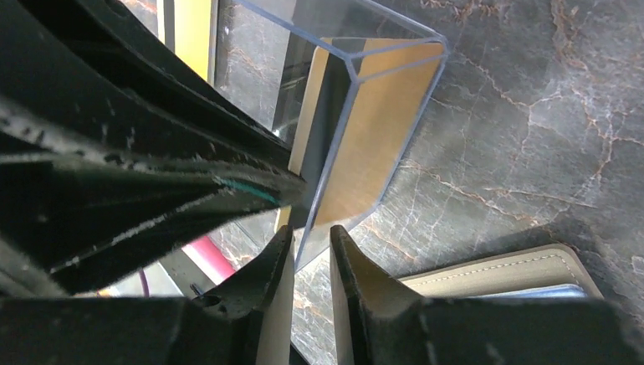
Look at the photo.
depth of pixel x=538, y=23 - 0.115 m
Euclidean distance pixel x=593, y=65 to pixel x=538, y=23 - 0.021 m
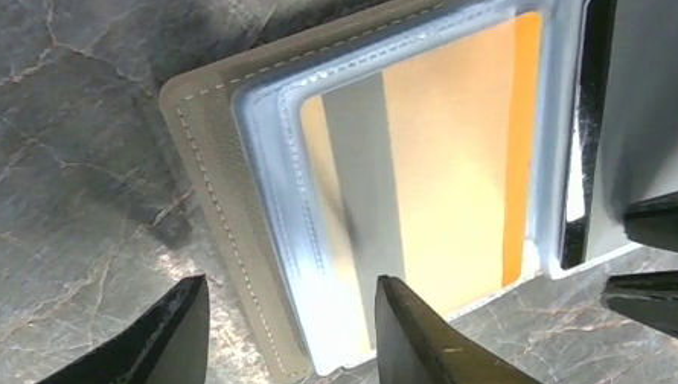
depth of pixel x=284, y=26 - 0.129 m
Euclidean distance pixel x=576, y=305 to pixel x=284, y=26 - 0.154 m
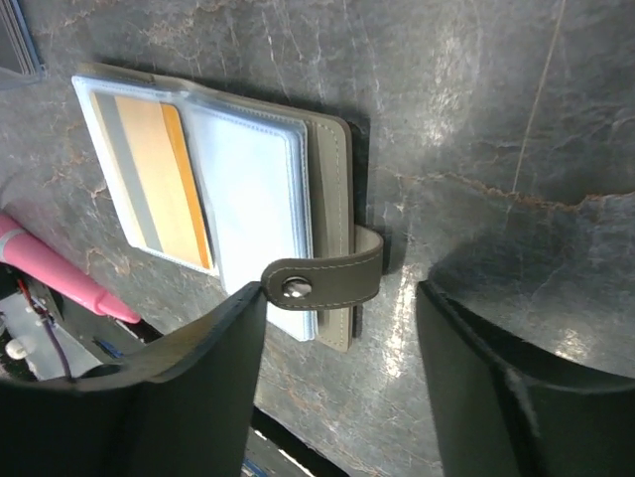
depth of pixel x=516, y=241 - 0.120 m
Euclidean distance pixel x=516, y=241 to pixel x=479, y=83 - 0.045 m
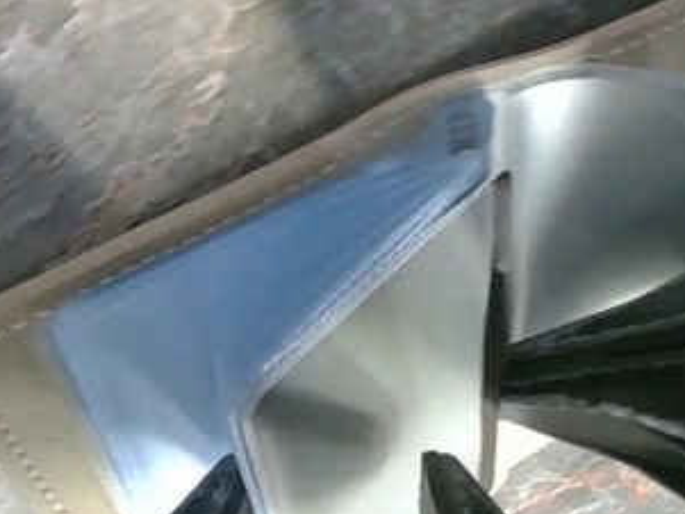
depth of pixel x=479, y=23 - 0.144 m
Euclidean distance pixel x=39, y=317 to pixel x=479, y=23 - 0.073 m
